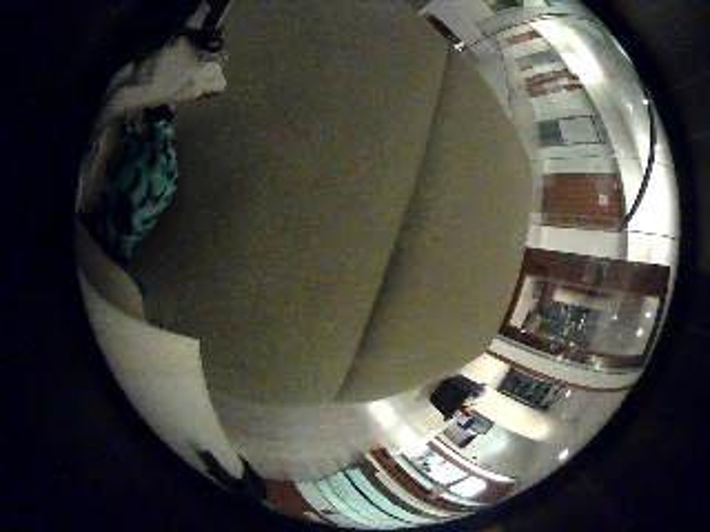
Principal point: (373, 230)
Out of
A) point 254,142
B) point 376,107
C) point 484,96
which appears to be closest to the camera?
point 254,142

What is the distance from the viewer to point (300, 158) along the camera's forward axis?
117 millimetres

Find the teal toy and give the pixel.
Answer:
(143, 187)

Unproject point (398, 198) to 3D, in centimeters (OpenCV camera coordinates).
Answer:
(2.3, -2.8, 16.6)

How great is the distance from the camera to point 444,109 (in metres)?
0.194

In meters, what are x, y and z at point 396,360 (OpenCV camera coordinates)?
(0.028, 0.189, 0.192)

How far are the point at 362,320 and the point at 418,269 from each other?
85 millimetres

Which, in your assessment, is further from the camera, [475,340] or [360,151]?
[475,340]

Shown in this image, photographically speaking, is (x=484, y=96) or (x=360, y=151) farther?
(x=484, y=96)

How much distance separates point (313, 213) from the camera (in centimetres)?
12.7

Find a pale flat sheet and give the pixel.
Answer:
[145, 366]

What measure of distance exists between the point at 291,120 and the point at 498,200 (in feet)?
1.203

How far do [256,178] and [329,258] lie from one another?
8.6 cm

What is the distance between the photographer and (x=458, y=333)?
268 mm

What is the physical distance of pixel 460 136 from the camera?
21.3cm

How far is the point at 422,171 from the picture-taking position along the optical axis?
0.595 feet

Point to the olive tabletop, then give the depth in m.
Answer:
[322, 222], 0.131 m

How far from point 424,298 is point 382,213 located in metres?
0.127

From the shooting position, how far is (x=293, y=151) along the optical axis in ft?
0.375

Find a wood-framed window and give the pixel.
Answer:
(582, 315)

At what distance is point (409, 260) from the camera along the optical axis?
180 millimetres
